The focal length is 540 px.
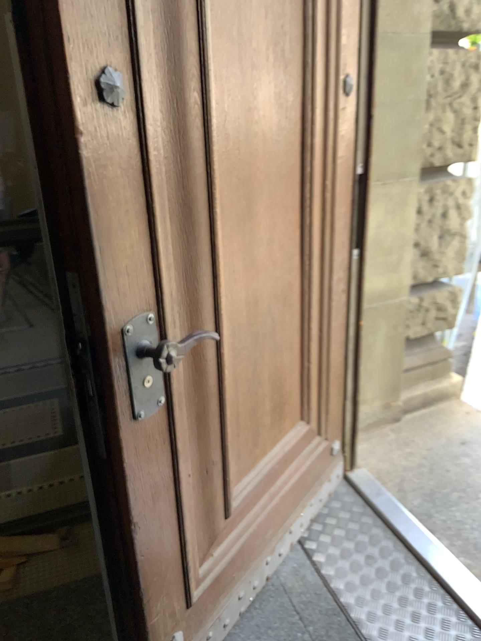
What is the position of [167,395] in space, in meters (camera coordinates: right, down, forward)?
(-0.15, 0.16, 1.11)

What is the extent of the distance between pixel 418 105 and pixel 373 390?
3.95ft

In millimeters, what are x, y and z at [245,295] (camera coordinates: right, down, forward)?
(10, -56, 1299)

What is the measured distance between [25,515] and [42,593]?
39cm

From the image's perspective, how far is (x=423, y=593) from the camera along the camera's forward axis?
1701mm

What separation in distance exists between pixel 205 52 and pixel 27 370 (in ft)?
9.05

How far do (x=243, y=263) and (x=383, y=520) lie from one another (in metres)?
1.24

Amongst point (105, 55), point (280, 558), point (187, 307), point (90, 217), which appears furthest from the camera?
point (280, 558)

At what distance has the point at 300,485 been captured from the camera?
6.03 feet

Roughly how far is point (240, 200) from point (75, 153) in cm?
45

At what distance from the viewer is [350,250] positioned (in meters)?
1.84

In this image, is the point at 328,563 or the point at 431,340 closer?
the point at 328,563

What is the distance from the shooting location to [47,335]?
12.6 ft

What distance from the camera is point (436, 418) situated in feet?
8.52

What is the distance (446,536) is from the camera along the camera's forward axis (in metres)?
1.91

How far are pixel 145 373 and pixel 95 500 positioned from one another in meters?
0.30

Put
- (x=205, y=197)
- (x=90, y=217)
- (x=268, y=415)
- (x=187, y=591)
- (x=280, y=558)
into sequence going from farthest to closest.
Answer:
(x=280, y=558) → (x=268, y=415) → (x=187, y=591) → (x=205, y=197) → (x=90, y=217)

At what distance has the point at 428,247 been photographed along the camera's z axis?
7.83 ft

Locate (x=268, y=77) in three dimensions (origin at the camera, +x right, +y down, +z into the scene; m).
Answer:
(0.06, -0.55, 1.22)

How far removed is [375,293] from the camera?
224 centimetres

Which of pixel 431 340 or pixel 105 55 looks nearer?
pixel 105 55

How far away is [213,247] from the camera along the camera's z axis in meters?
1.12

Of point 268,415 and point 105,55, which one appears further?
point 268,415
